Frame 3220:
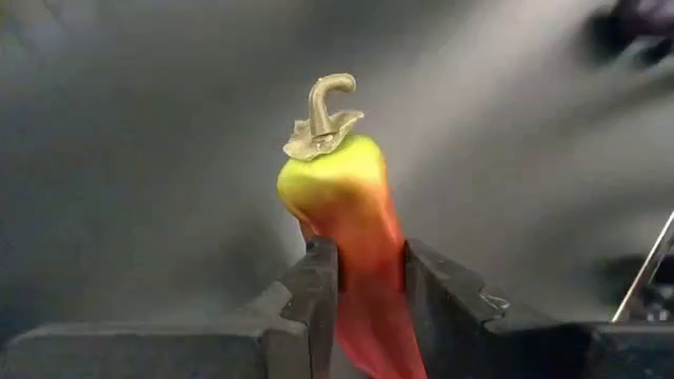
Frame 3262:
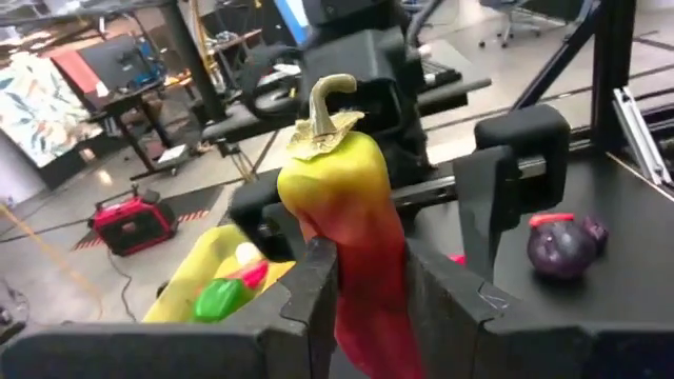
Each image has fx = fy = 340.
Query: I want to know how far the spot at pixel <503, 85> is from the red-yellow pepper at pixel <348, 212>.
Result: 335.1 centimetres
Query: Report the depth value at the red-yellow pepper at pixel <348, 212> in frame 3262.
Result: 9.9 centimetres
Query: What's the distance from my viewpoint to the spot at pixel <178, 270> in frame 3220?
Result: 21.4 centimetres
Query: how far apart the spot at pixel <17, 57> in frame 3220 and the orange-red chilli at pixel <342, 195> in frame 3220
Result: 23.8 centimetres
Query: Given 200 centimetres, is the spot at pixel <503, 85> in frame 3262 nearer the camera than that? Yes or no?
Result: no
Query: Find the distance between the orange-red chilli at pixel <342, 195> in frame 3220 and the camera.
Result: 9.6 centimetres
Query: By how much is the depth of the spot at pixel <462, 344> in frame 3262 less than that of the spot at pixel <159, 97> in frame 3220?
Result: 16.2 centimetres
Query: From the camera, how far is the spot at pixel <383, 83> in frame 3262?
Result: 16.0 centimetres
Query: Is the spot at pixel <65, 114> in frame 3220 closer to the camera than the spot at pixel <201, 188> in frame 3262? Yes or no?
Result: yes
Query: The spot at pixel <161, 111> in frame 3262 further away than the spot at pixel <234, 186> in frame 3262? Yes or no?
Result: yes
